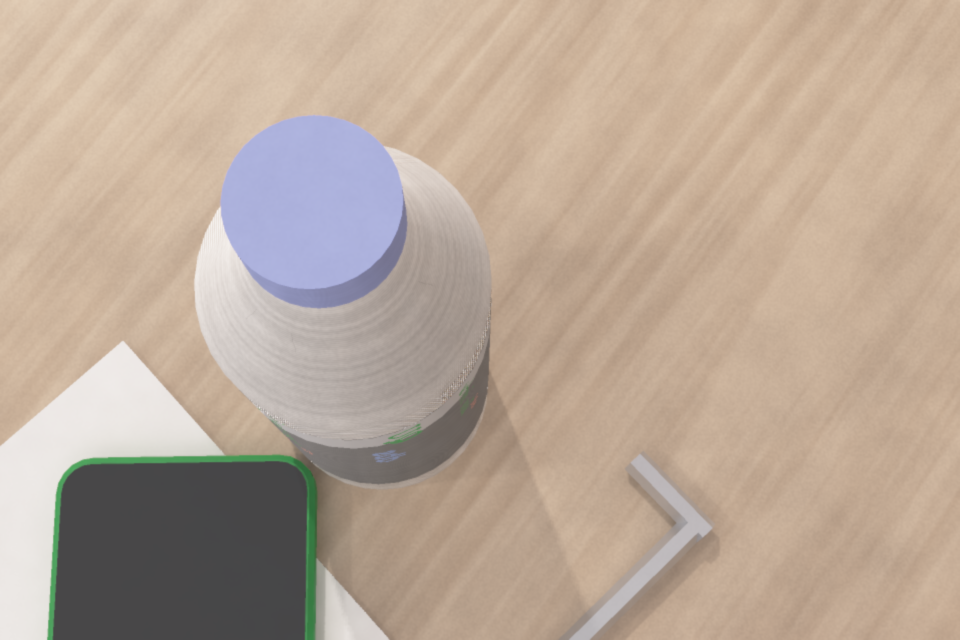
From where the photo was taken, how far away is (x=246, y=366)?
0.253 metres

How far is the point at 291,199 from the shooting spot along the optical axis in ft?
0.707

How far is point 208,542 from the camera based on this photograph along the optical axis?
0.357m

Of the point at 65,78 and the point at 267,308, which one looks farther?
the point at 65,78

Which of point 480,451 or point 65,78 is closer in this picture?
point 480,451

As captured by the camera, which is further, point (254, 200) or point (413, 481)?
point (413, 481)

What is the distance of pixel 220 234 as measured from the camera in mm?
253

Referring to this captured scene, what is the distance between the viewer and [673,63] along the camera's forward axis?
400 millimetres

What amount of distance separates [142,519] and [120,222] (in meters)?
0.090

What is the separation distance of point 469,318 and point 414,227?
0.088 feet

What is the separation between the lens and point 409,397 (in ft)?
0.839

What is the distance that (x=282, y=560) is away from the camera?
1.169 feet

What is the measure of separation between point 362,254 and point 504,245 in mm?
176

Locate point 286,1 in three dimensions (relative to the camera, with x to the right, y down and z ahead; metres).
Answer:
(-0.060, -0.098, 0.405)

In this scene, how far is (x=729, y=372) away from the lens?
0.378 metres

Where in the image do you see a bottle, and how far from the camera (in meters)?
[349, 301], 0.224 meters

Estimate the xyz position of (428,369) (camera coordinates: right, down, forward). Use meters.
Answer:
(-0.010, 0.010, 0.253)

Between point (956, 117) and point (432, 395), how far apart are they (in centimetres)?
21.9
